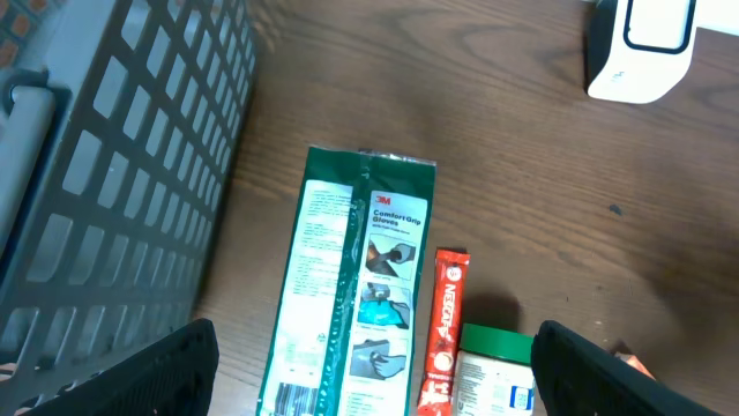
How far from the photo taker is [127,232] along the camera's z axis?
0.20 metres

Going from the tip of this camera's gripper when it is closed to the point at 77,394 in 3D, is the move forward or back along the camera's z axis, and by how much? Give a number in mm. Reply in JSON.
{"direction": "back", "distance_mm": 35}

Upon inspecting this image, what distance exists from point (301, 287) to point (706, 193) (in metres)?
0.46

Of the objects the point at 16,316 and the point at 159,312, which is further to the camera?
the point at 159,312

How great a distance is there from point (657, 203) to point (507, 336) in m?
0.26

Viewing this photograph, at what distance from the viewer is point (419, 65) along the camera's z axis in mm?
445

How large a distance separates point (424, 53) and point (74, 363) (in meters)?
0.43

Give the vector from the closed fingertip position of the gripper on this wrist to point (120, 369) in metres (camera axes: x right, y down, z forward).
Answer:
(-0.045, -0.004, -0.027)

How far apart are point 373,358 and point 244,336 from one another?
125 millimetres

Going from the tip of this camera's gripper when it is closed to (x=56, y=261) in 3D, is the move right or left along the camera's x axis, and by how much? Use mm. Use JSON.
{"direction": "left", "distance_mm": 125}

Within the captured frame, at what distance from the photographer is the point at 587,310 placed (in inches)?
15.07

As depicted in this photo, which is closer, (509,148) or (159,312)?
(159,312)

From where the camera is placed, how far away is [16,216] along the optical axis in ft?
0.42

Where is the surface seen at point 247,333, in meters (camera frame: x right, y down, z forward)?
(-0.119, 0.120, 0.358)

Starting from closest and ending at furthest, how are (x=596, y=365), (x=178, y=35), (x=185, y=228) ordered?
(x=596, y=365) → (x=178, y=35) → (x=185, y=228)

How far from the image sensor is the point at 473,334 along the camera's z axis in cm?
32.3

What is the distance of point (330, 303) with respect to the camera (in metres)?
0.36

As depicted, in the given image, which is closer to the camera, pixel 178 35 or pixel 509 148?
pixel 178 35

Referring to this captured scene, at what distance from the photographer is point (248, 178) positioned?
0.40 meters

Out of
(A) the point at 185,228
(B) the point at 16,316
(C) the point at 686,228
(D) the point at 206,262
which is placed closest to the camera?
(B) the point at 16,316

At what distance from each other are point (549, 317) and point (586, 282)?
0.06m

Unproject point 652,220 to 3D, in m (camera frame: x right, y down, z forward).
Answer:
(0.312, 0.013, 0.412)

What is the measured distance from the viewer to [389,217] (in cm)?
38.3

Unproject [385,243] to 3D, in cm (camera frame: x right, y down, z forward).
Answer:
(1.3, 3.5, 37.4)

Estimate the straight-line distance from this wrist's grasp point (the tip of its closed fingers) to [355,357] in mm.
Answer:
270

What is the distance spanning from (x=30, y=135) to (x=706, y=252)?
0.56 m

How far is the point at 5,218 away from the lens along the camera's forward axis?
0.12m
